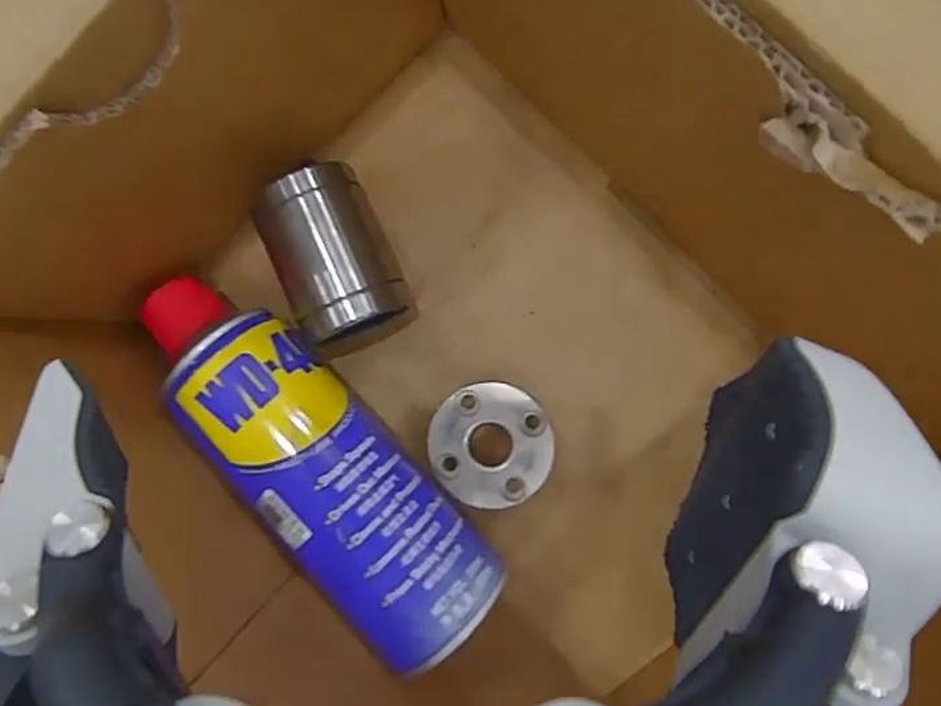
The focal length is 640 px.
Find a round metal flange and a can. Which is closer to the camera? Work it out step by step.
Round metal flange: at (477, 417), depth: about 27.9 cm
Can: at (360, 515), depth: about 24.6 cm
Comparison: 24.6 < 27.9
Closer to the camera: can
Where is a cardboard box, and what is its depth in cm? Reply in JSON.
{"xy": [701, 8], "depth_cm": 14.2}
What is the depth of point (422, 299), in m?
0.31
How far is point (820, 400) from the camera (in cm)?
8.0
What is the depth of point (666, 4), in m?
0.15
